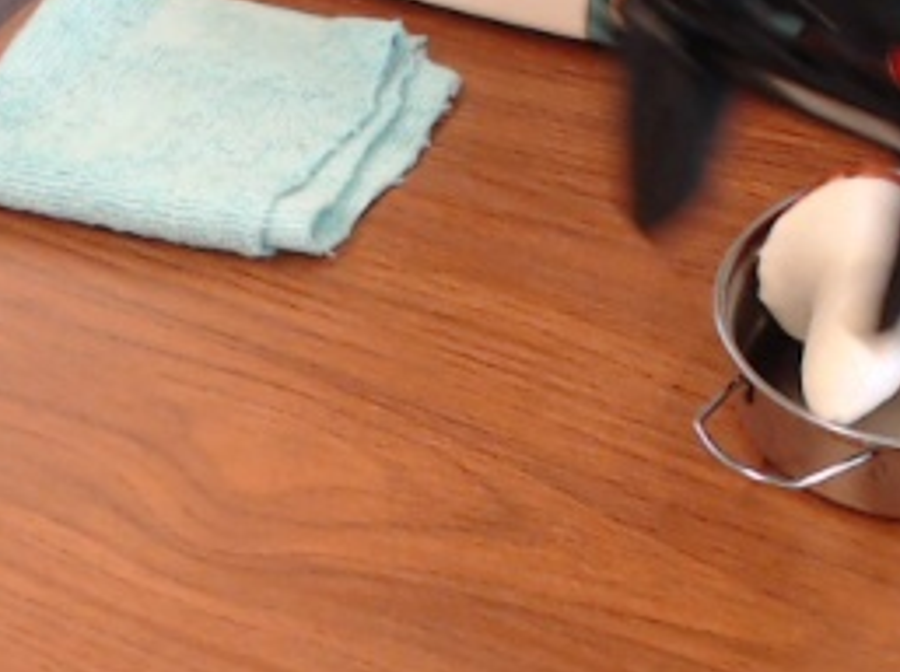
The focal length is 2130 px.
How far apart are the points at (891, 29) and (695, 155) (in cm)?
6.7
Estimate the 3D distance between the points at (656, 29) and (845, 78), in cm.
3.8
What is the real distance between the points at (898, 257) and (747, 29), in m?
0.054
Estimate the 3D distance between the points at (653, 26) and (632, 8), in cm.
0.6
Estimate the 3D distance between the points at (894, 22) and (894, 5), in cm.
0.4
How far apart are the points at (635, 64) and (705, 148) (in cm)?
3.3
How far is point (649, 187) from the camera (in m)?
0.437
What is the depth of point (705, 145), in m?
0.447
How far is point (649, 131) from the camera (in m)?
0.428
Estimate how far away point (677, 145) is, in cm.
43.4
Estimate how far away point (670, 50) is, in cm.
41.4
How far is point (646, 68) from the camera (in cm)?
42.0
